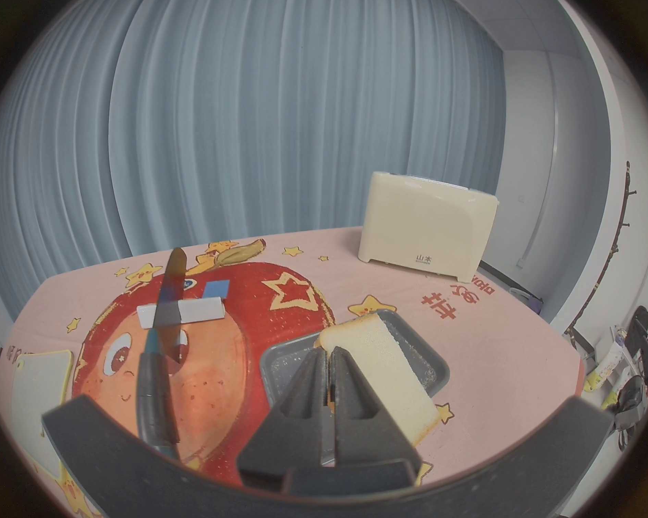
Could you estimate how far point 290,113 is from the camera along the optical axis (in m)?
0.670

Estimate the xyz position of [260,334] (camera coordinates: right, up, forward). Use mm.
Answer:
(-69, -83, 179)

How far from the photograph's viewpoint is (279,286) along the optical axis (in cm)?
25.5

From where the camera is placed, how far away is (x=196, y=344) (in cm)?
15.5

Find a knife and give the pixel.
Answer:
[162, 326]

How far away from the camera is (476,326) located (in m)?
0.188

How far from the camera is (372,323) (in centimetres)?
9.8

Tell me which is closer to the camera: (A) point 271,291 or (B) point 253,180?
(A) point 271,291

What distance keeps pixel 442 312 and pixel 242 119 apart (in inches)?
37.09

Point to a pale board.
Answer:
(36, 387)

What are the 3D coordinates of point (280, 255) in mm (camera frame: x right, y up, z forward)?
(-84, 6, 339)

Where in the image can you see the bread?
(385,367)

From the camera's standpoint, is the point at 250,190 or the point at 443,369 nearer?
the point at 443,369

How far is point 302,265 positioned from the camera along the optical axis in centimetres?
31.0

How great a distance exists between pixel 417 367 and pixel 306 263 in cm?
23.4

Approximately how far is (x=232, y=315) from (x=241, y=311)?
0.012m

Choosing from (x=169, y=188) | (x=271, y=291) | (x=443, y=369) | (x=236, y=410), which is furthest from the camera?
(x=169, y=188)

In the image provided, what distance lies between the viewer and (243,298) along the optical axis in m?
0.229

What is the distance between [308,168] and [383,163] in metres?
0.464

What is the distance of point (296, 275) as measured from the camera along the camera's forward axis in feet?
0.925
